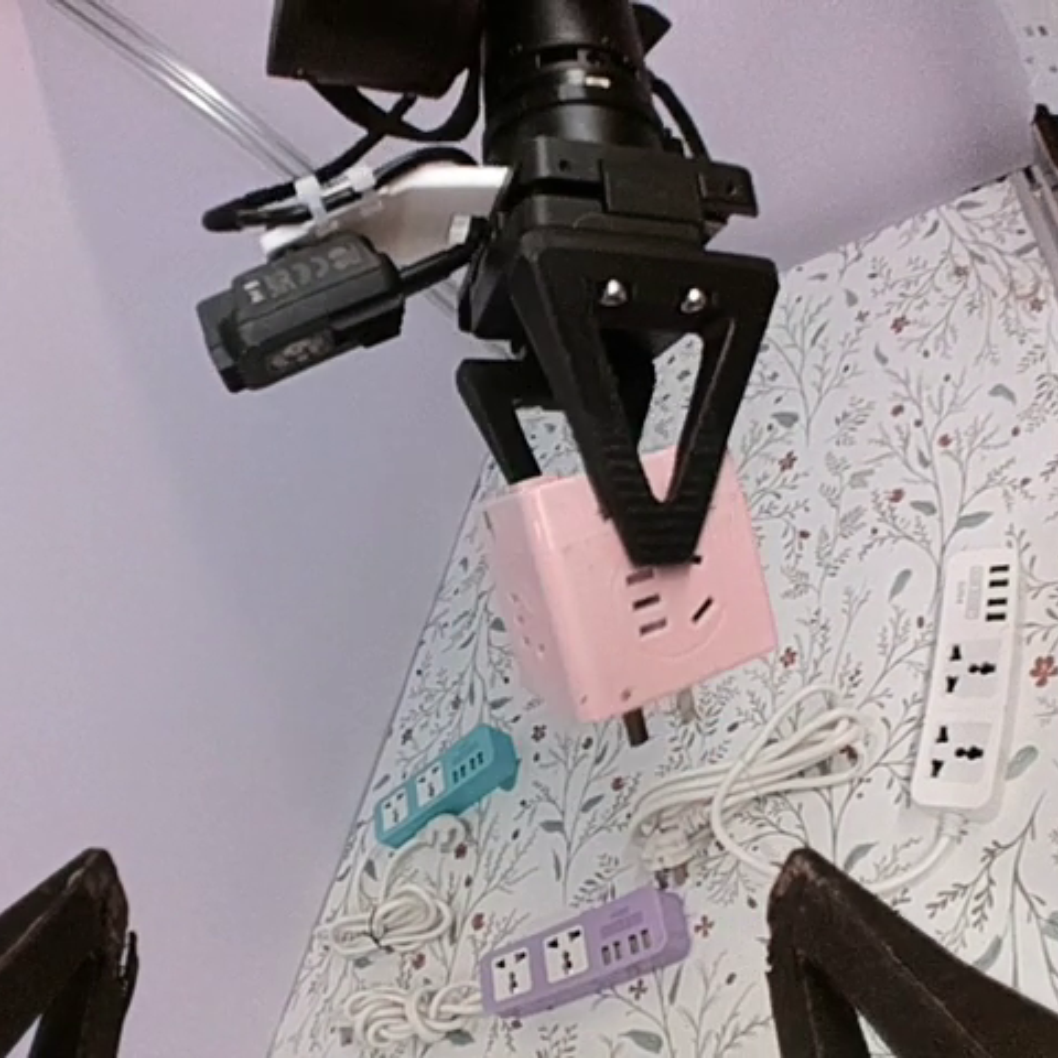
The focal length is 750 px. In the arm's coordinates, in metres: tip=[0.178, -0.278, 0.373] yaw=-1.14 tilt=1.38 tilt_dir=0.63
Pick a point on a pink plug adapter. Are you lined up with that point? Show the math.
Pink plug adapter: at (611, 638)
Spot straight below the gripper: (955, 1020)
Offset right in the image ≈ 0.003 m
Offset up in the image ≈ 0.080 m
Image right, in the arm's axes = (cos(yaw), sin(yaw)) = (cos(-1.14), sin(-1.14)) = (0.418, -0.909)
Image up, in the arm's axes = (-sin(yaw), cos(yaw)) = (0.909, 0.418)
Move = offset right · image right + offset up · image up = 0.003 · (0.418, -0.909) + 0.080 · (0.909, 0.418) = (0.074, 0.031) m
Goal = tip + move = (0.178, -0.278) + (0.074, 0.031) = (0.252, -0.247) m
Length of the move = √(0.074² + 0.031²) = 0.080 m
Lined up (within 0.02 m)? 0.080 ≥ 0.02, so no
